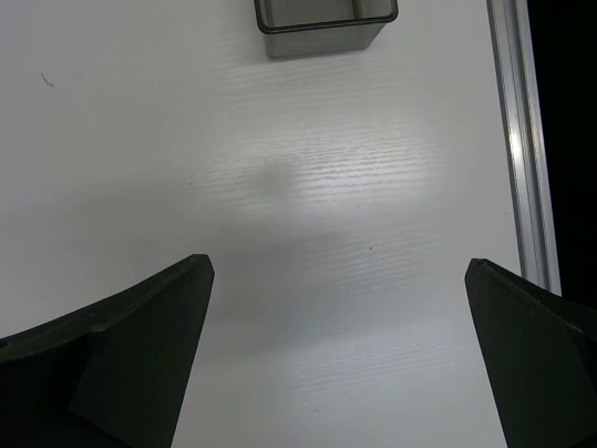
Q1. how far do I still have to push forward to be even with the metal rail seen at (x=517, y=112)
(in centimetres) Number only.
A1. 18.7

Q2. Relative to the gripper, how far over to the left or right is the metal rail seen at (x=517, y=112), in centimetres?
A2. 13.7 right

